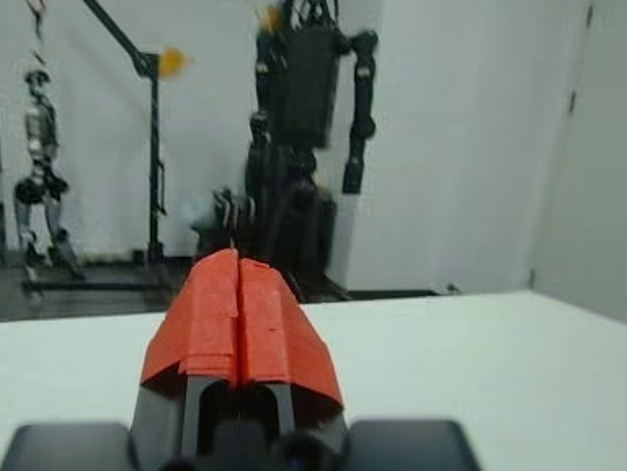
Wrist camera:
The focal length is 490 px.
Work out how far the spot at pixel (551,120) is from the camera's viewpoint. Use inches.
About 137 in.
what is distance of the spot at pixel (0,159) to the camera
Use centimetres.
Around 249 cm.
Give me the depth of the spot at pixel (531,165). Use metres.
3.50 m from the camera.
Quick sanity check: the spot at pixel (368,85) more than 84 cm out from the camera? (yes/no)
Yes.
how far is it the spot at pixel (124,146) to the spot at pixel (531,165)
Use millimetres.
The distance is about 2542 mm.
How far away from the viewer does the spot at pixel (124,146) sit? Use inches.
Somewhere near 102 in.
